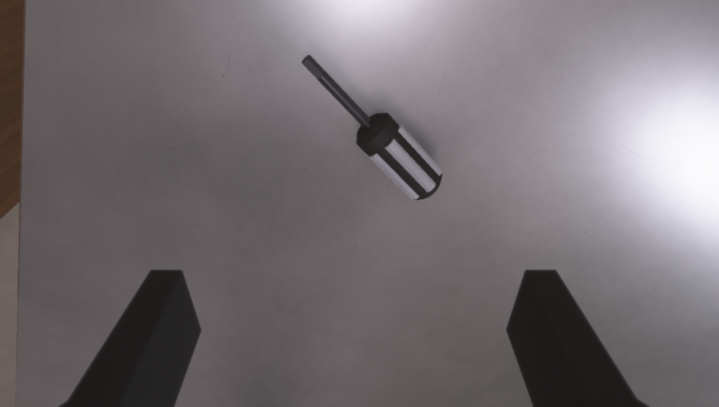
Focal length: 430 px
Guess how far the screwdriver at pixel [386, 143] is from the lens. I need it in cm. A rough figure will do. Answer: Roughly 20 centimetres.
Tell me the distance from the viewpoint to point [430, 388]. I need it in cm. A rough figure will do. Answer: I'd estimate 36 centimetres.
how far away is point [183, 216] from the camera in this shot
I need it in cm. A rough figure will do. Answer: Somewhere near 25 centimetres.
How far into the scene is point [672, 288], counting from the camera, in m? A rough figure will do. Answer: 0.29 metres or so.
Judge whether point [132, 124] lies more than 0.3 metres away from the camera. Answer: no
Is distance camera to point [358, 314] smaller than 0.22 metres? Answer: no
